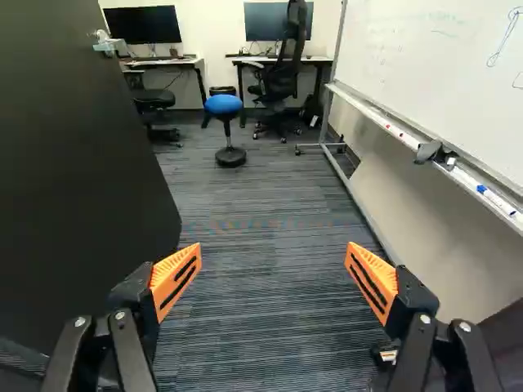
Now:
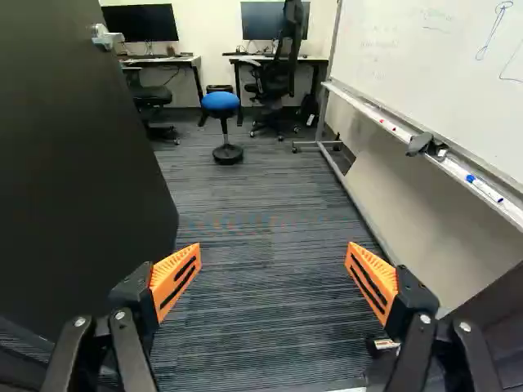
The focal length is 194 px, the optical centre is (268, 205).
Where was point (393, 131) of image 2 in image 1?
[400, 136]
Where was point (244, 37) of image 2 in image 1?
[247, 39]
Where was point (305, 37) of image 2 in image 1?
[308, 38]
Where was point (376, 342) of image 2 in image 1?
[382, 354]
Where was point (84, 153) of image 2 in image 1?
[83, 164]
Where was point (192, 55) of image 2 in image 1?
[195, 57]
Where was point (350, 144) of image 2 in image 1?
[355, 147]
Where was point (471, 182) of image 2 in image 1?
[482, 193]
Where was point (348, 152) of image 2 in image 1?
[352, 154]
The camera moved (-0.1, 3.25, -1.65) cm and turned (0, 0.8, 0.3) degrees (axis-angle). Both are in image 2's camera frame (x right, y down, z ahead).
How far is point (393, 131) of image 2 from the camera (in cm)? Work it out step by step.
Match in image 1: (400, 136)
Lens distortion: small
Corrected for the turn = (400, 136) rotated by (0, -0.8, -0.3) degrees = (396, 136)
Disparity in y = 136 - 131 = 5 px, too small to triangulate
Estimated depth: about 88.9 cm
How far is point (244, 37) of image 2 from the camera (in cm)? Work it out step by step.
Match in image 1: (247, 39)
Lens distortion: small
Corrected for the turn = (247, 39) rotated by (0, -0.8, -0.3) degrees = (243, 39)
Disparity in y = 39 - 37 = 2 px, too small to triangulate
Estimated depth: about 235.7 cm
